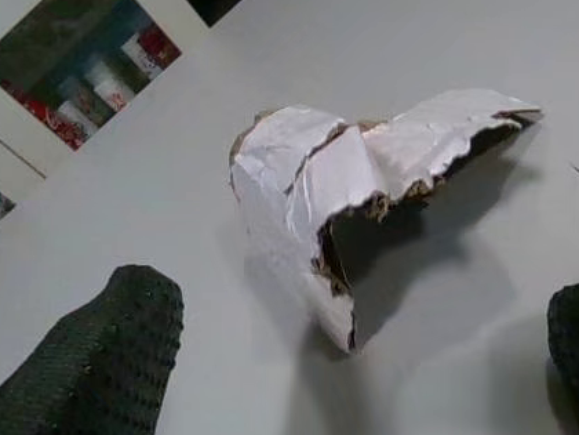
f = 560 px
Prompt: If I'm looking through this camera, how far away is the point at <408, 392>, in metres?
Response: around 0.103 m

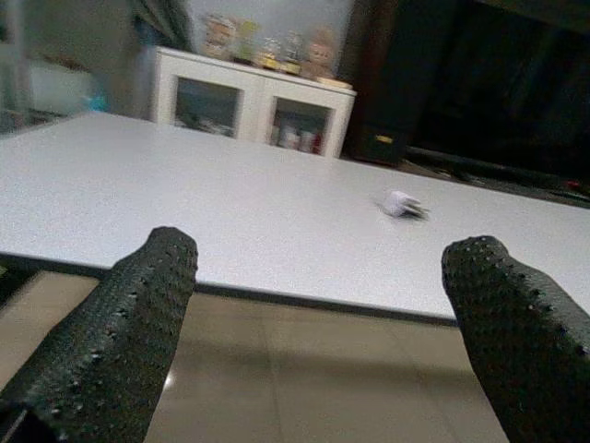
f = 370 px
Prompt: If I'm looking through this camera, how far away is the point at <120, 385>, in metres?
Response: around 0.059 m

